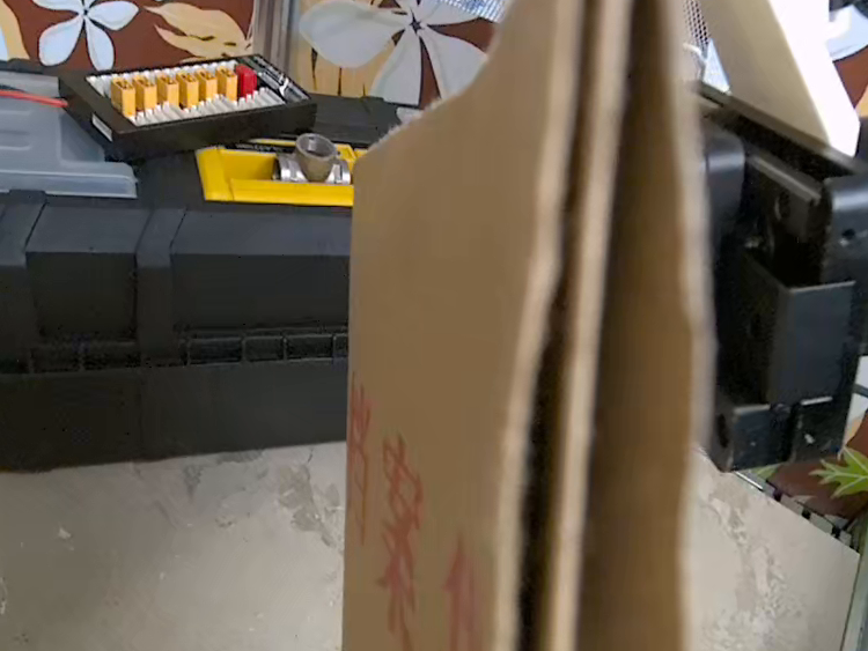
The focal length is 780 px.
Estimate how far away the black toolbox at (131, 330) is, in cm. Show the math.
Real size: about 18.3 cm
Endpoints: (128, 459), (136, 163)
Size in pixels = sqrt((136 - 128)^2 + (459 - 163)^2) = 296 px
Distance from the camera = focal length * real size / size in pixels = 780 * 18.3 / 296 = 48.2 cm
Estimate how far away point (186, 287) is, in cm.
45.3
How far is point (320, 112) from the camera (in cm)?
56.3
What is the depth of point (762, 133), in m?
0.18
